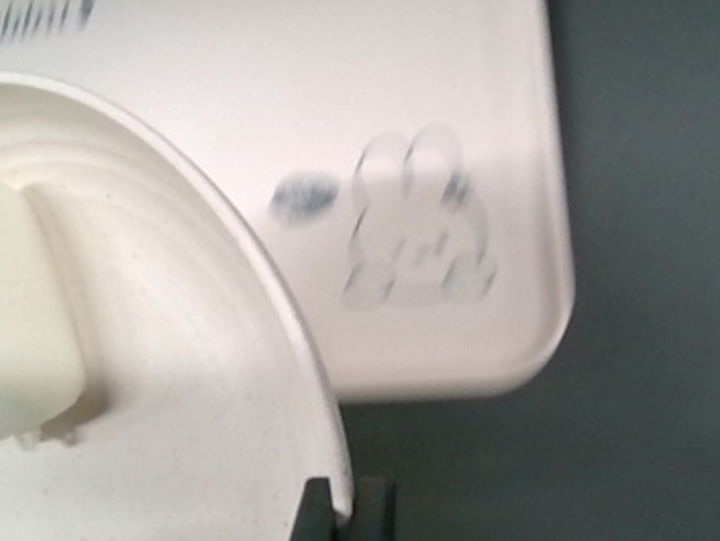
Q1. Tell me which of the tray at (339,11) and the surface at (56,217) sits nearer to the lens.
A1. surface at (56,217)

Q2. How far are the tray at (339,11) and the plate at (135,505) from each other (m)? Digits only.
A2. 0.21

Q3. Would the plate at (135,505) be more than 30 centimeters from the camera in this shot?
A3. no

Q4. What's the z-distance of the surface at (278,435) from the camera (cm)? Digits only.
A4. 17

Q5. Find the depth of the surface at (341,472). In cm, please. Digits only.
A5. 16

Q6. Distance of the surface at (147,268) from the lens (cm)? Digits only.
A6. 18

